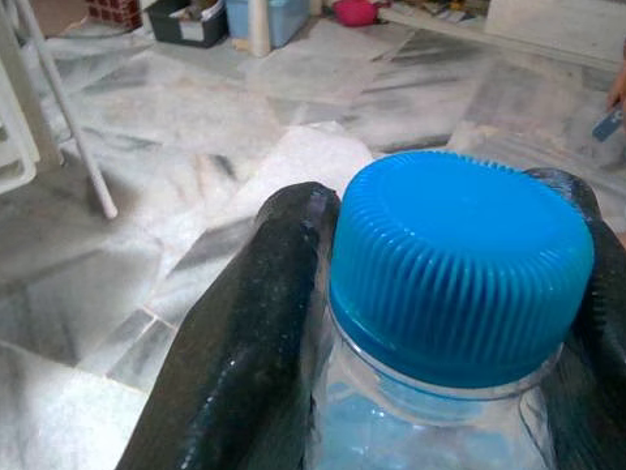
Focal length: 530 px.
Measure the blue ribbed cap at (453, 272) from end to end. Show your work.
Physical size ~ 3.0 cm
Edges: (335, 245), (581, 301)
Apparent size = sqrt((581 - 335)**2 + (301 - 245)**2) = 252 px
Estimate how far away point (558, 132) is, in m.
1.497
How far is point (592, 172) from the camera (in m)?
1.365
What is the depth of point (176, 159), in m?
1.274
